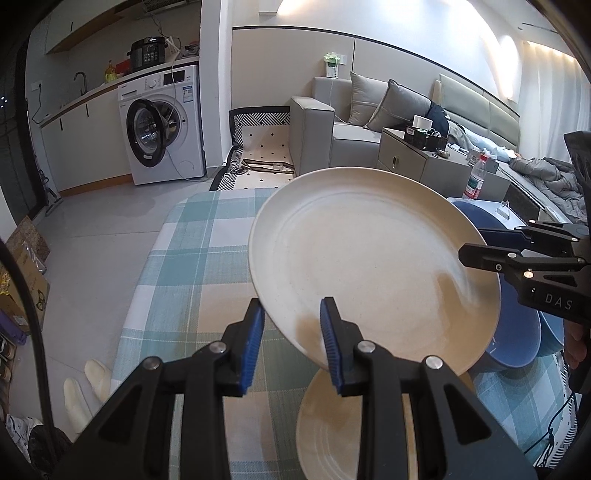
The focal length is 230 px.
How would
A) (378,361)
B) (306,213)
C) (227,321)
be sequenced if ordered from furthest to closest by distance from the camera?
(227,321)
(306,213)
(378,361)

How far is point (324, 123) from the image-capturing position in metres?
1.164

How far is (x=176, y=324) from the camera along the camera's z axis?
0.785ft

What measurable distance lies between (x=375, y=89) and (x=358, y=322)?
6.194 feet

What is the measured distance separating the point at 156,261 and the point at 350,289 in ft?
0.996

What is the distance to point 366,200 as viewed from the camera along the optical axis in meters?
0.205

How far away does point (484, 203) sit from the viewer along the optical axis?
0.786 meters

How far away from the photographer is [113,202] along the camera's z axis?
1298mm

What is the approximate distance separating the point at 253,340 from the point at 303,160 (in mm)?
1368

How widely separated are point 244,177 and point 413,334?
1.568 m

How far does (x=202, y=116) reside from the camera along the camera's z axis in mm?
1253

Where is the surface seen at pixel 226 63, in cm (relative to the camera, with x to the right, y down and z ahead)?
(-50.7, -138.0, 125.2)

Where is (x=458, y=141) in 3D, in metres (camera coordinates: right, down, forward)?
(1.222, -0.773, 1.217)

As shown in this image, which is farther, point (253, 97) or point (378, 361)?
point (253, 97)

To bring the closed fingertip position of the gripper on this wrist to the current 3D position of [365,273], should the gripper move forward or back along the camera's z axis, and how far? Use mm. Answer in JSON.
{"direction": "forward", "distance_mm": 31}

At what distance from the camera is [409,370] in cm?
6.6

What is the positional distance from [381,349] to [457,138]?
1841 mm

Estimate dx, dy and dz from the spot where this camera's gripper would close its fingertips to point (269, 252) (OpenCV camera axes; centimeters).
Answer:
(-1.6, -3.0, 2.2)

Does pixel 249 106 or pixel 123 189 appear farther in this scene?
pixel 249 106

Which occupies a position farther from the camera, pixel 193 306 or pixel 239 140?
pixel 239 140

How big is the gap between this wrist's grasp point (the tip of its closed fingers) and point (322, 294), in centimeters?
2.6

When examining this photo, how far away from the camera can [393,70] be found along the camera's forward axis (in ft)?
4.897

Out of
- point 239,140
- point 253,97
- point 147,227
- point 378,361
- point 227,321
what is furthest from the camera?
point 239,140

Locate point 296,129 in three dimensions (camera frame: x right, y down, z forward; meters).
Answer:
(0.016, -0.817, 1.449)

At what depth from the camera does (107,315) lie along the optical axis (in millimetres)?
668

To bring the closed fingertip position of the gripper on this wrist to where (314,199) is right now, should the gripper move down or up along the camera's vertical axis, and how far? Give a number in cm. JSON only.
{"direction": "up", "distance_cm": 7.5}

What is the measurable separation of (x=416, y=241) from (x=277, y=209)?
12.4 centimetres
